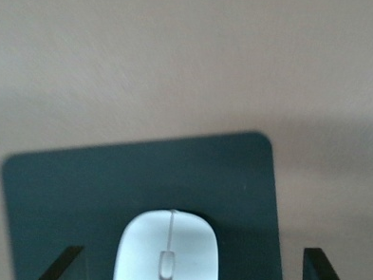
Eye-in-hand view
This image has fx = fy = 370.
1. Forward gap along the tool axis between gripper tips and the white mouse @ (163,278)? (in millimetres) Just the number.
26
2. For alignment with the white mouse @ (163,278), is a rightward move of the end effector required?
No
